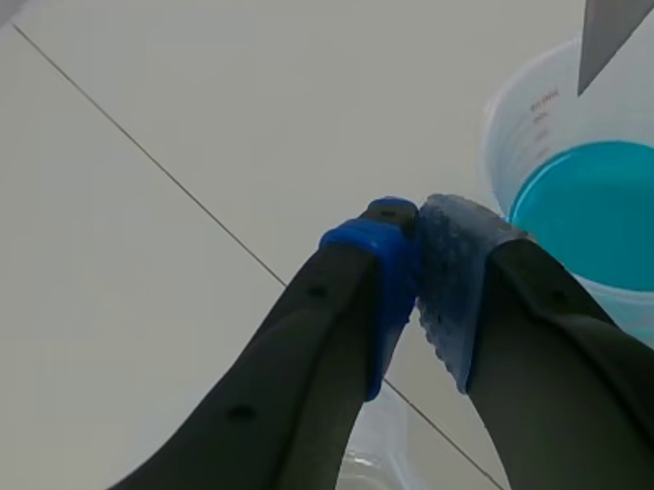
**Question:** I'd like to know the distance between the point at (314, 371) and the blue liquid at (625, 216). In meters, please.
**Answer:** 0.208 meters

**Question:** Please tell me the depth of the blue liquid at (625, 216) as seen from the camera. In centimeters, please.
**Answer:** 24.1 centimeters

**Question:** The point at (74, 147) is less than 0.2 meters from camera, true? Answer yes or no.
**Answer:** no

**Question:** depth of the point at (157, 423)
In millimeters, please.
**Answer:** 285 millimeters

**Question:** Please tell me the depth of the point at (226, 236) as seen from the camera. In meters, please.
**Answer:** 0.311 meters

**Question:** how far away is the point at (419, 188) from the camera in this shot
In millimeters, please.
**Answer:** 292 millimeters

